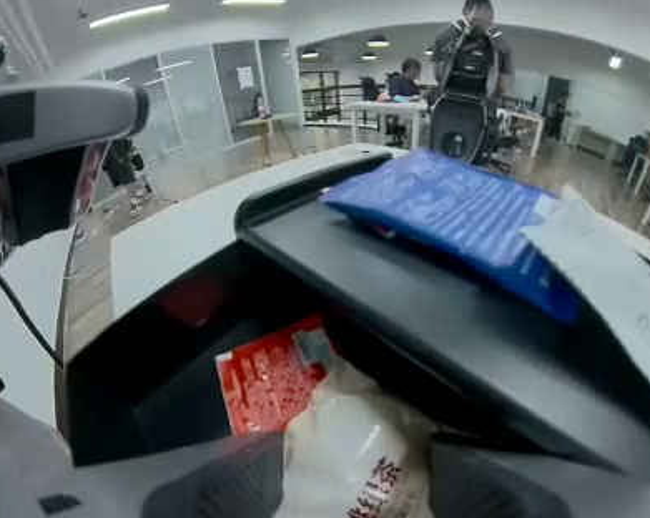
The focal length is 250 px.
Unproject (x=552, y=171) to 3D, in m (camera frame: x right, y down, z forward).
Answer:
(3.217, -1.458, 2.809)

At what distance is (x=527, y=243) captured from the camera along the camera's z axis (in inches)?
3.18

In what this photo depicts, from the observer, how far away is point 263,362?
0.132 metres

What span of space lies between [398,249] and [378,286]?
0.080 feet

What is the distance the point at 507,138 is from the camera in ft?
8.471

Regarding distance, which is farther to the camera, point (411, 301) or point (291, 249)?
point (291, 249)

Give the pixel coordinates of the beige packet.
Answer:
(341, 462)

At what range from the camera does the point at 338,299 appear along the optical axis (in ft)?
0.288

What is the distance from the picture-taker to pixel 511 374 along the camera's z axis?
0.051 m

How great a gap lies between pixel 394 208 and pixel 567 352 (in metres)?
0.086

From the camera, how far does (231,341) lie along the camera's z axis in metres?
0.152

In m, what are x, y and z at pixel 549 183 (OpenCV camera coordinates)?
(2.727, -1.097, 2.443)

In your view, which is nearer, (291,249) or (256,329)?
(291,249)

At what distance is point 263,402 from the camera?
0.373 ft

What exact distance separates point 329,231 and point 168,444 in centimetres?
14.1

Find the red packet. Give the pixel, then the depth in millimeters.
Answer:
[271,374], 126 millimeters

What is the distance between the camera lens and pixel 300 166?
50.9 centimetres

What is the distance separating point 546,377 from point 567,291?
3.5 cm

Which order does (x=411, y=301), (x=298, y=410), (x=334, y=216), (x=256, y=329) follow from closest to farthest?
(x=411, y=301) → (x=298, y=410) → (x=334, y=216) → (x=256, y=329)
